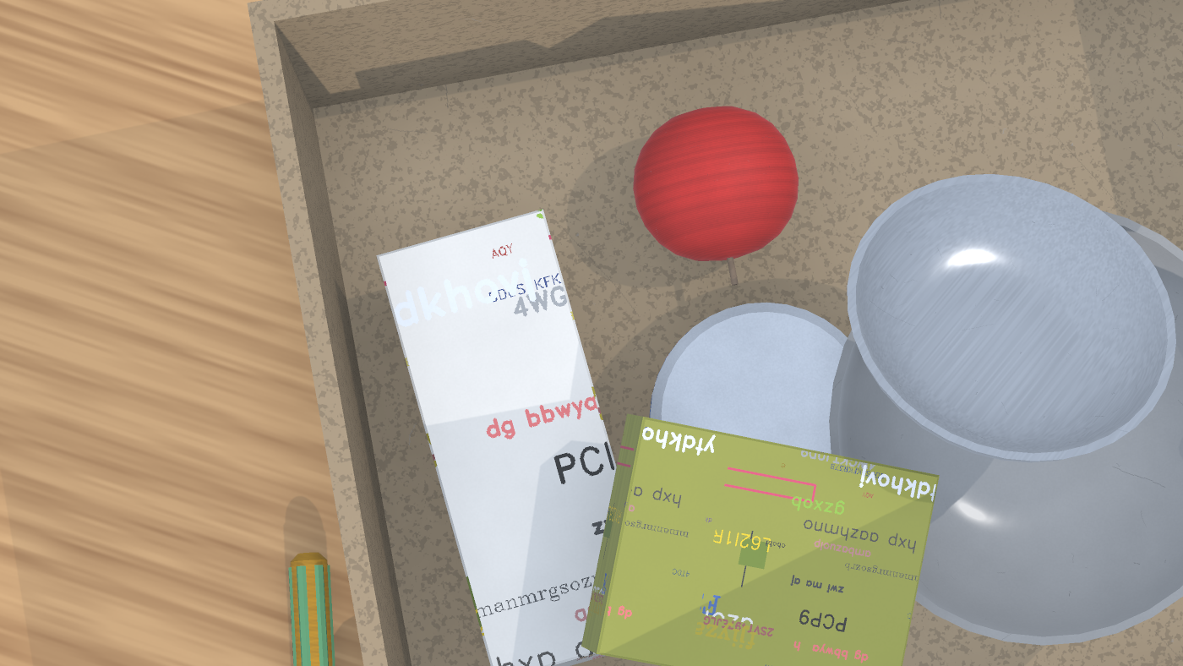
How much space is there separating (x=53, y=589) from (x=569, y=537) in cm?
21.8

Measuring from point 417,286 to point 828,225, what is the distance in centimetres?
18.1

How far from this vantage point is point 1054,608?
125.9 cm

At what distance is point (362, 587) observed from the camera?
1.16 meters

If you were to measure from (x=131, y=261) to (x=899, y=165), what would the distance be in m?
0.29

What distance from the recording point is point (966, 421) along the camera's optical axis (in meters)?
1.20

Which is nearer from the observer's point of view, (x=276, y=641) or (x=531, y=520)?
(x=531, y=520)

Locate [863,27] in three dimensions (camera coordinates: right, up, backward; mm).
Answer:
(104, 117, -1352)

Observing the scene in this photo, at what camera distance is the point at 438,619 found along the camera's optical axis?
52.23 inches

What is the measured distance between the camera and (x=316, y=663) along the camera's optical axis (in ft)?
4.31

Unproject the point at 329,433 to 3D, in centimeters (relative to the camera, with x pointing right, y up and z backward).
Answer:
(-8.6, -3.3, -116.7)

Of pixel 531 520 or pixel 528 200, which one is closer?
pixel 531 520

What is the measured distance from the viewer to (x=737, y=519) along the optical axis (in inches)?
47.12

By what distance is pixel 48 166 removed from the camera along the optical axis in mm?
1349

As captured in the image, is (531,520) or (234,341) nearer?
(531,520)

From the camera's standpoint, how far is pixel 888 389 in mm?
1175

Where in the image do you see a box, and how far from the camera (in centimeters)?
(755, 553), 119.8 centimeters

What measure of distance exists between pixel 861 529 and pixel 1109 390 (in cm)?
9.7
